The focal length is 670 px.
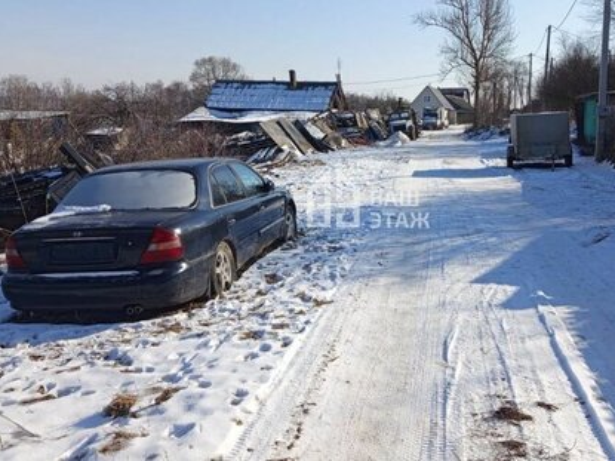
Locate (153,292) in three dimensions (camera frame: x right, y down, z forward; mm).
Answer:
(-1359, 551, 6059)

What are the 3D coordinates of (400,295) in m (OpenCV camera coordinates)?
(0.97, 0.68, 6.94)

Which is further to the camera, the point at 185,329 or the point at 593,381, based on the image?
the point at 185,329

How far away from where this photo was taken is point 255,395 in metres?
4.42

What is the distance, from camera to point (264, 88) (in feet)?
168

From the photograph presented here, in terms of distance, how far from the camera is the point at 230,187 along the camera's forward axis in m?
7.95

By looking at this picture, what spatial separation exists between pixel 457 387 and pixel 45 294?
3756 mm

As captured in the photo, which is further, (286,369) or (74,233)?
(74,233)

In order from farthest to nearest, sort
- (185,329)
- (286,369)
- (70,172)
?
1. (70,172)
2. (185,329)
3. (286,369)

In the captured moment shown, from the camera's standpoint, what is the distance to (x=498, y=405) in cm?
417

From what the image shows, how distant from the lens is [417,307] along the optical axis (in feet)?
21.3

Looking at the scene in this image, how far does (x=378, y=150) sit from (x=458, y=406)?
33.0 meters

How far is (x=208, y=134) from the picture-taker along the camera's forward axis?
916 inches

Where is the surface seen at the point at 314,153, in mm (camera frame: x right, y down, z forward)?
(378, -3735, 32585)

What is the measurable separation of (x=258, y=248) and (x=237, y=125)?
2482 cm

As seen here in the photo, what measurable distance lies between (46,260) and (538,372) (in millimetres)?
4295

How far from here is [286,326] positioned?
5.96m

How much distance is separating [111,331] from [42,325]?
2.45ft

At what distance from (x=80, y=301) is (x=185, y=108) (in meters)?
45.5

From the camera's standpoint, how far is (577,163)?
23.2m

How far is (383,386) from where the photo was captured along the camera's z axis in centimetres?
462

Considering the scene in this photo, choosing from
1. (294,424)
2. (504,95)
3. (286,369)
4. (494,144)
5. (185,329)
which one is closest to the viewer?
(294,424)
